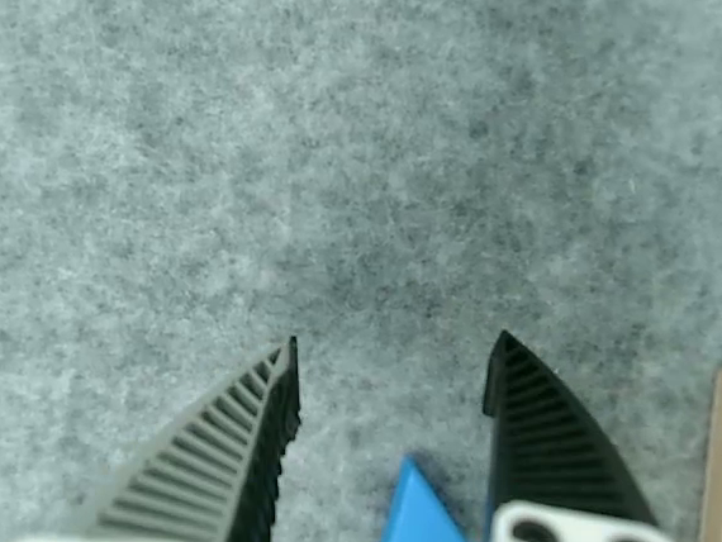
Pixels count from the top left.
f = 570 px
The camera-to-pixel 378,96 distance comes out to 134 mm.
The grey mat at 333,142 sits 134 mm from the camera.
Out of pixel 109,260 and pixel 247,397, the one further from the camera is pixel 109,260.
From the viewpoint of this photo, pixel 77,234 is 128 mm away.
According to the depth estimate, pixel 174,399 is 136 mm from the camera.
